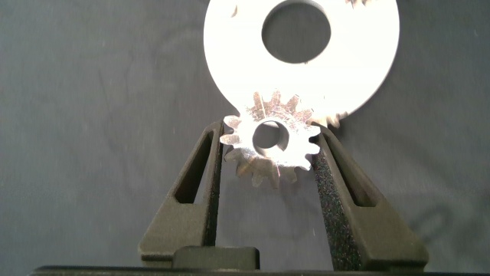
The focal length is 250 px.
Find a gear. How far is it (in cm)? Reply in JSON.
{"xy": [271, 162], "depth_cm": 10.5}
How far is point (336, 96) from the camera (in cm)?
18.1
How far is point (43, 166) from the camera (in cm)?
22.3
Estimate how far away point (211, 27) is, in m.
0.193
